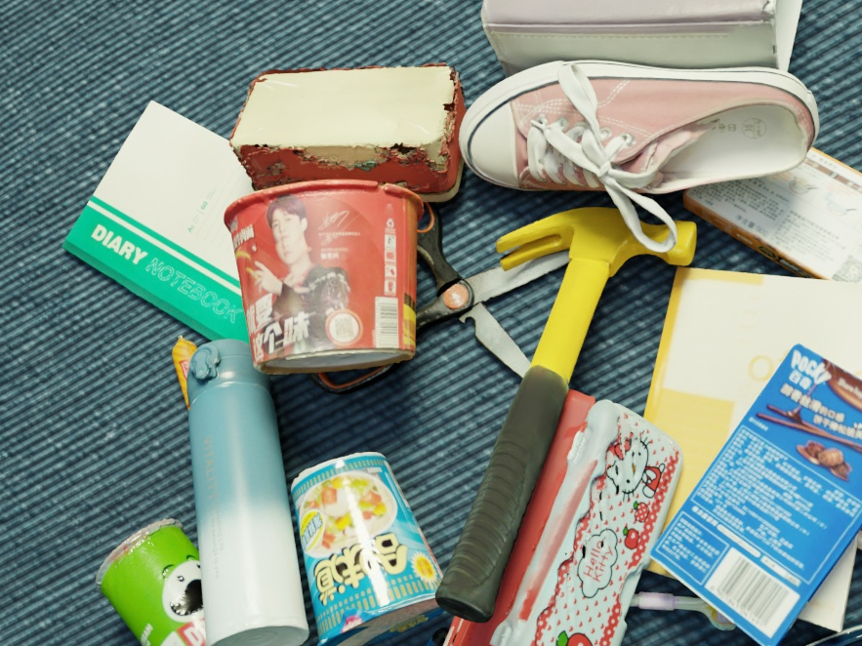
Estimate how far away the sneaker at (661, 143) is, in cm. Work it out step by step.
Edge pixels: (459, 130), (811, 145)
True span across the line of sight ≈ 22.9 cm
Span in the image = √((811 - 459)² + (145 - 130)²) = 352 px
Focal length ≈ 900 px
Depth = focal length × true span / span in the image = 900 × 22.9 / 352 = 58.6 cm
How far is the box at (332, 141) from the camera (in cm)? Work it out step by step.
Edge pixels: (229, 139), (460, 151)
True span across the line of sight ≈ 17.3 cm
Span in the image = √((460 - 229)² + (151 - 139)²) = 231 px
Depth = focal length × true span / span in the image = 900 × 17.3 / 231 = 67.4 cm
